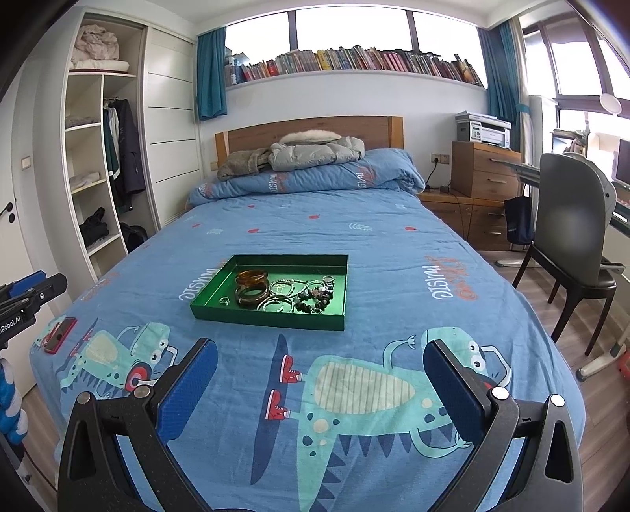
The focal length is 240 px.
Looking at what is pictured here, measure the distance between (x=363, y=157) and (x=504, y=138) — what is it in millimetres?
1217

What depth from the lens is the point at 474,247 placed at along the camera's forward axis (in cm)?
166.3

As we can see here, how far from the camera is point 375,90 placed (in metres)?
1.532

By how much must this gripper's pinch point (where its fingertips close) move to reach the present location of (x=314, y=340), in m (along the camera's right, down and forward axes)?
(-0.011, 0.080, 0.253)

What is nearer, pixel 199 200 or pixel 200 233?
pixel 200 233

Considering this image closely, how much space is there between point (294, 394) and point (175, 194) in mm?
1892

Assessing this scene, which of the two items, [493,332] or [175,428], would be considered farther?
[493,332]

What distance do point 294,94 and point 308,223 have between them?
144.2cm

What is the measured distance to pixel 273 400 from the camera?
290 millimetres

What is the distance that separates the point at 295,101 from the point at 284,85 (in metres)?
0.191

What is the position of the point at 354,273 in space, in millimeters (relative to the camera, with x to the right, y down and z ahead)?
(78, 12, 558)

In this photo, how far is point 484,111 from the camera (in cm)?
144.3

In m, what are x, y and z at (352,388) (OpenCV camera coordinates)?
(0.043, 0.164, 0.302)

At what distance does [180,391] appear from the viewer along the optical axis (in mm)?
70

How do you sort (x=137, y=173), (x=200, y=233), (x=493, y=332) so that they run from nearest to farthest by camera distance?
(x=493, y=332) → (x=200, y=233) → (x=137, y=173)

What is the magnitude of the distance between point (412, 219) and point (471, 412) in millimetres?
950

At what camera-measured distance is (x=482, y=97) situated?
4.517 feet

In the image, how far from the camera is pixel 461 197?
1505 millimetres

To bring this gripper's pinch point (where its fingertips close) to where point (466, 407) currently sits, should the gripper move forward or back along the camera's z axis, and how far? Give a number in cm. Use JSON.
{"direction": "back", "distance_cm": 6.6}

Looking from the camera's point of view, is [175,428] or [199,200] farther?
[199,200]

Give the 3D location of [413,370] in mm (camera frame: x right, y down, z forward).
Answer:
(133, 147, 312)

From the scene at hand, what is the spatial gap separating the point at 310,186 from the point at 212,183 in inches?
27.18

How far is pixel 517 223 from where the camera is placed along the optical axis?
126.4 centimetres

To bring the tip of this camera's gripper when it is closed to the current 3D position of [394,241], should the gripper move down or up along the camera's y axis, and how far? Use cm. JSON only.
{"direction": "up", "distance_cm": 12.1}

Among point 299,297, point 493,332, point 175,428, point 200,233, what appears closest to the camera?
point 175,428

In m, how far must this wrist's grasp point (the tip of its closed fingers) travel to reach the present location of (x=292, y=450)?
0.209

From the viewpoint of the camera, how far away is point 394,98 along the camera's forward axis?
1.543 m
